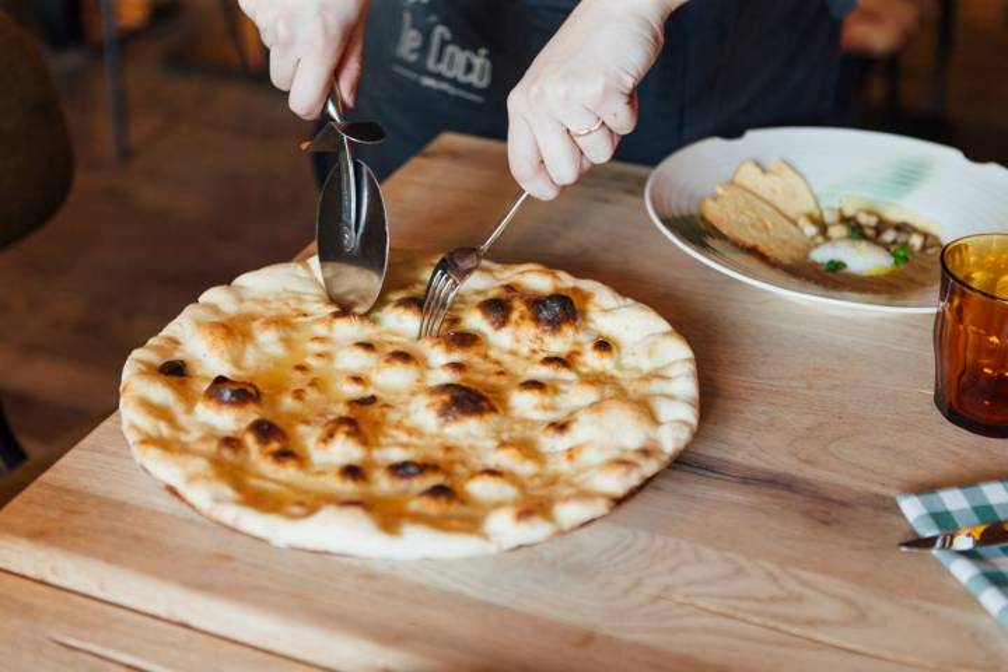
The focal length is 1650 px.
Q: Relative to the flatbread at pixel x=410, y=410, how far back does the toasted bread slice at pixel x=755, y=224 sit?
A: 20.8 cm behind.
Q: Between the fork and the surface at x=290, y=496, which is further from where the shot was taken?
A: The fork is farther.
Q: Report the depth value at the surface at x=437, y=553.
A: About 78.3 cm from the camera.
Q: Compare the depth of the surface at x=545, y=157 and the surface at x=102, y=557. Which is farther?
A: The surface at x=545, y=157, I'd say.
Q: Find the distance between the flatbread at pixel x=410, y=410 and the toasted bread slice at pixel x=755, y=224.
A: Around 31.9 cm.
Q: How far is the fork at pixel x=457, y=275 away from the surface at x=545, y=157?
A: Looks like 9.1 cm.
